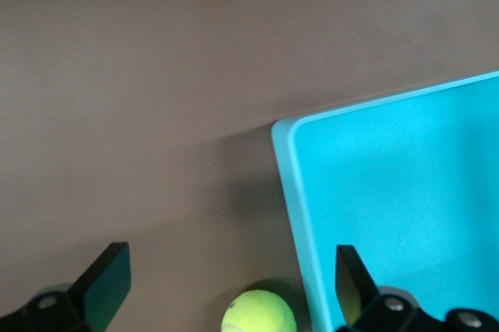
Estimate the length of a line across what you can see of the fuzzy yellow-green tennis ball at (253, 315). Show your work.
Actual span ≈ 6.2 cm
Edge pixels: (224, 315), (293, 315)
Span in the image = 293 − 224 = 69 px
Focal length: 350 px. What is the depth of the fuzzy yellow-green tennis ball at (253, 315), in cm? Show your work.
Depth = focal length × actual span ÷ span in the image = 350 × 6.2 ÷ 69 = 31.4 cm
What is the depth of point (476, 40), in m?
0.367
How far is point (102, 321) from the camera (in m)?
0.124
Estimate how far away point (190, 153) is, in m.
0.321
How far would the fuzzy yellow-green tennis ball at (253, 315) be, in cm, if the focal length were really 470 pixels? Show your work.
Depth = focal length × actual span ÷ span in the image = 470 × 6.2 ÷ 69 = 42.2 cm
